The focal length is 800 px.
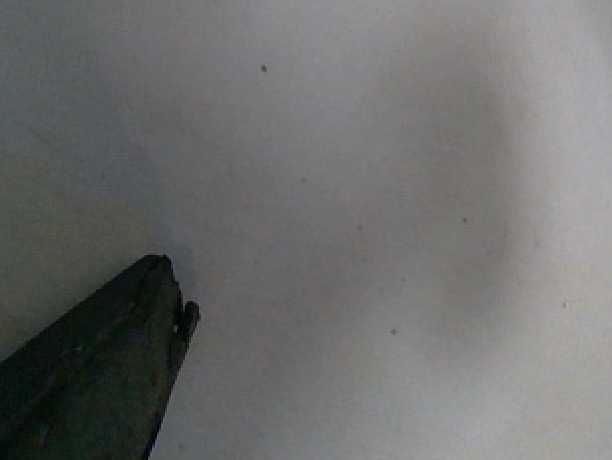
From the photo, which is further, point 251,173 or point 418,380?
point 418,380

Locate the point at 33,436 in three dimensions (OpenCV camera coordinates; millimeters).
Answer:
(-24, 18, 76)

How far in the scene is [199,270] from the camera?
10.4 cm

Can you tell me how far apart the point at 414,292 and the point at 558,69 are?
0.065 m

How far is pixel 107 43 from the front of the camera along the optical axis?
0.091 metres

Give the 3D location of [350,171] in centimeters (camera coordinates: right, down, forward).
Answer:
(0.7, -0.9, 12.2)

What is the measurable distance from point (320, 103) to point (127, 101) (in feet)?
0.102

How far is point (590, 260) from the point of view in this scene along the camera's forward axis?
187 millimetres

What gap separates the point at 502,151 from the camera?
6.04 inches

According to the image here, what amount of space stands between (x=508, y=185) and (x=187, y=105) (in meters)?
0.079

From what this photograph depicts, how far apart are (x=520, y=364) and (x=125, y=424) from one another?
0.325 ft

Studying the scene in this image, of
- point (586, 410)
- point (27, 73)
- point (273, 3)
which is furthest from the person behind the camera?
point (586, 410)

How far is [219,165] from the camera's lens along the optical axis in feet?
0.342

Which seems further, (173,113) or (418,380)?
(418,380)

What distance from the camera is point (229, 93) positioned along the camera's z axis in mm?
104

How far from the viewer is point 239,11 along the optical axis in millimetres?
103

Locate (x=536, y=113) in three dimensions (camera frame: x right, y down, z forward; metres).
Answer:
(0.048, -0.024, 0.161)

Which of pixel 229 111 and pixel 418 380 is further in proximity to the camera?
pixel 418 380

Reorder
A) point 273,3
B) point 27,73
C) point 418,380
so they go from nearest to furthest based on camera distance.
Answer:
point 27,73
point 273,3
point 418,380

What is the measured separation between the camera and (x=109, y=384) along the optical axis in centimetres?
8.7

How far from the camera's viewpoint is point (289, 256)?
4.51 inches

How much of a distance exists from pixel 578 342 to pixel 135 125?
13.0cm
